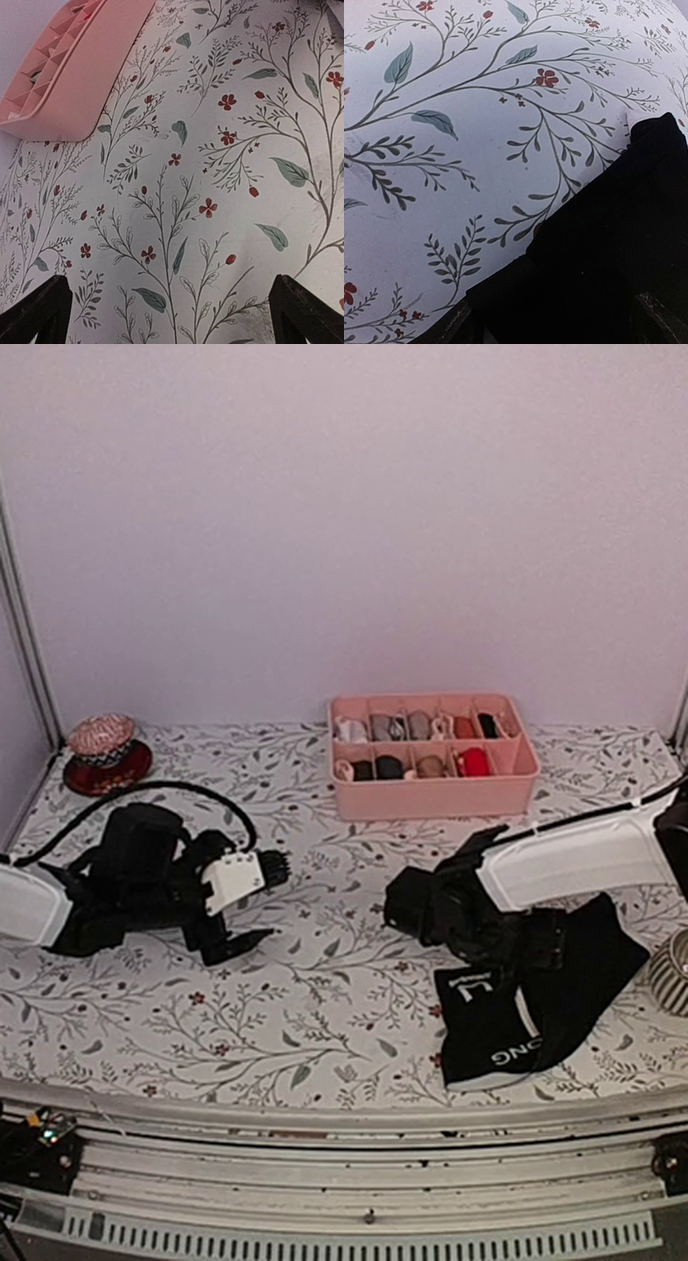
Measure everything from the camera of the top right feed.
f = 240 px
- Please give the three-axis offset from the jaws to the black fabric at x=632, y=236.
- Roughly 1.7 in right, 0.1 in up and 1.3 in forward.
